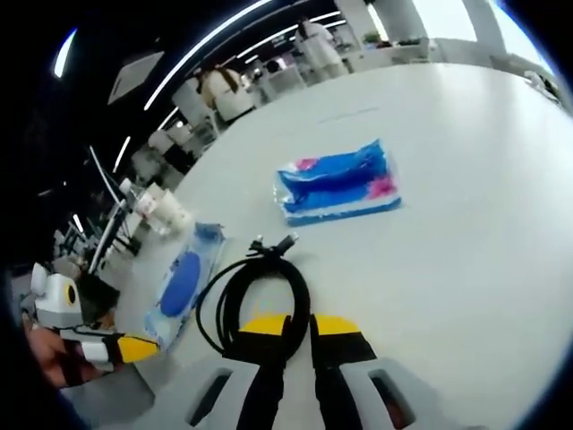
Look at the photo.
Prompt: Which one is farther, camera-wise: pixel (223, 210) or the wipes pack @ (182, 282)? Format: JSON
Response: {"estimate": "pixel (223, 210)"}

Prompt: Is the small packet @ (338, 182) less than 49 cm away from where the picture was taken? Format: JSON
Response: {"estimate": true}

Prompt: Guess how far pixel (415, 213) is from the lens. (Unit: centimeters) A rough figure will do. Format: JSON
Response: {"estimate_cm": 15}

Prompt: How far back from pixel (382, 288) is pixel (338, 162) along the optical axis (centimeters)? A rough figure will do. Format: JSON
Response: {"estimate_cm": 11}

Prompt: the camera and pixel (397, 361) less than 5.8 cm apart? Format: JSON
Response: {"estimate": false}

